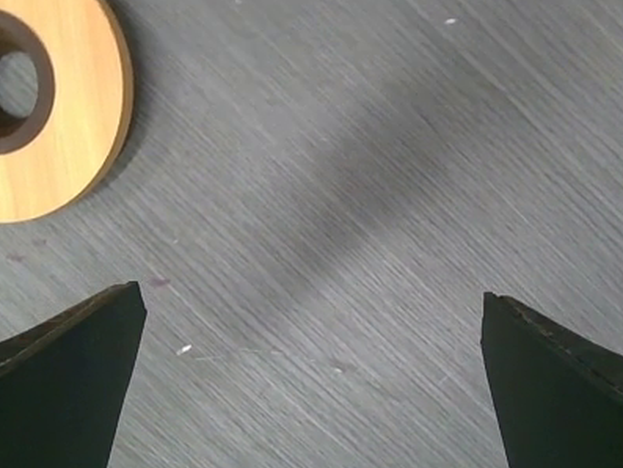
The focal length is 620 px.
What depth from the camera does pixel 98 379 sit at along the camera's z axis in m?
0.12

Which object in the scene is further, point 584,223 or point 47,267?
point 47,267

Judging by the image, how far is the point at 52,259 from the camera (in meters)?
0.30

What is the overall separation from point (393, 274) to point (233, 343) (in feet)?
0.28

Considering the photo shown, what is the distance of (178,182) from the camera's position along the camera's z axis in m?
0.28

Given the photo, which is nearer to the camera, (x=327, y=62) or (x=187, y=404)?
(x=327, y=62)

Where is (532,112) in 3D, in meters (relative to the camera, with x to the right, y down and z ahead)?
(0.095, -0.052, 0.262)

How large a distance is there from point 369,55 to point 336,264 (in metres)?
0.09

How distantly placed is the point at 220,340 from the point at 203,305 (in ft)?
0.06

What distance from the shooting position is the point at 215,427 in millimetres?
308

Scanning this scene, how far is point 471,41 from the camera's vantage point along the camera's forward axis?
0.26m

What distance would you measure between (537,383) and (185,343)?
217mm

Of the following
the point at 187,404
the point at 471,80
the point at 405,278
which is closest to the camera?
the point at 471,80

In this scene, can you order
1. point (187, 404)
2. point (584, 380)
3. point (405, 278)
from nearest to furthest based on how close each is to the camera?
point (584, 380)
point (405, 278)
point (187, 404)

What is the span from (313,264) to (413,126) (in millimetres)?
77

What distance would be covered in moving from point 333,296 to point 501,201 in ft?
0.29

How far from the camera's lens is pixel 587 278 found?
0.897 ft

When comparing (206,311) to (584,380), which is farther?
(206,311)

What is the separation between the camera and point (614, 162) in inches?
10.33

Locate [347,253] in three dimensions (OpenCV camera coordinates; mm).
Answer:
(17, 9, 283)

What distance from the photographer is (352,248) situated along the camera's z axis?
0.28 metres

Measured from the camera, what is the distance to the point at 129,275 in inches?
11.68

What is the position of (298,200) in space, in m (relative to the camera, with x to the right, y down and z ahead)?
(-0.006, -0.015, 0.281)
